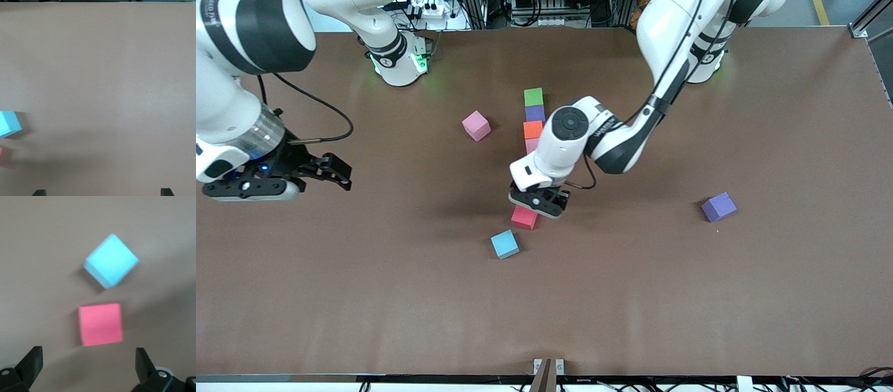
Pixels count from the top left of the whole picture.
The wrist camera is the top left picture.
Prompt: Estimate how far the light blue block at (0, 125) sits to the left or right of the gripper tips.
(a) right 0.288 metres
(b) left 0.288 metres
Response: b

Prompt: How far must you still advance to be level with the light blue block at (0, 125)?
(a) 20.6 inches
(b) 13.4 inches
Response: b

